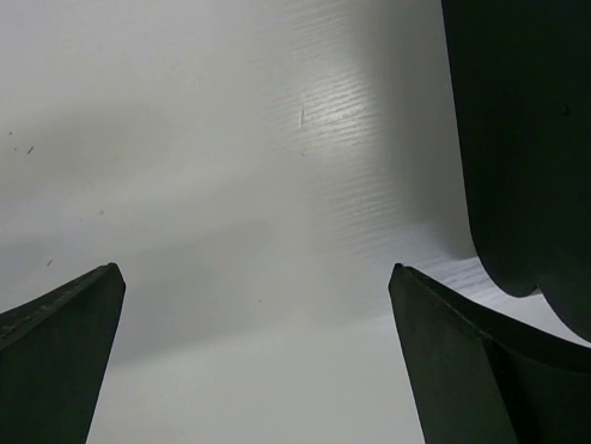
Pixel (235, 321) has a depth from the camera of 27.9 cm.
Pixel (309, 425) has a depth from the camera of 29.8 cm.
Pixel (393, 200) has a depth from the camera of 27.8 cm.
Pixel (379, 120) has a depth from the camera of 26.8 cm.
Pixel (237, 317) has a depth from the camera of 27.9 cm.
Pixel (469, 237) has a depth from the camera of 28.9 cm.
